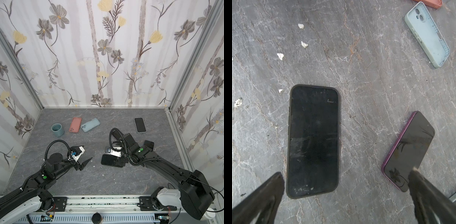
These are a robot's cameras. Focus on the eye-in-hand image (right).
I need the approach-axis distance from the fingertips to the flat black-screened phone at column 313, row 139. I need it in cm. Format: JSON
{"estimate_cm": 8.8}

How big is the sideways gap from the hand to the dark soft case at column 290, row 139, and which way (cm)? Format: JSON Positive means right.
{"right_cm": -7.5}

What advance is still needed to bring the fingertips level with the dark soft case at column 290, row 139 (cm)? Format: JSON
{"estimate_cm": 7.9}

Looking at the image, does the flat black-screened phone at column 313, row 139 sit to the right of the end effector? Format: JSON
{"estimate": false}

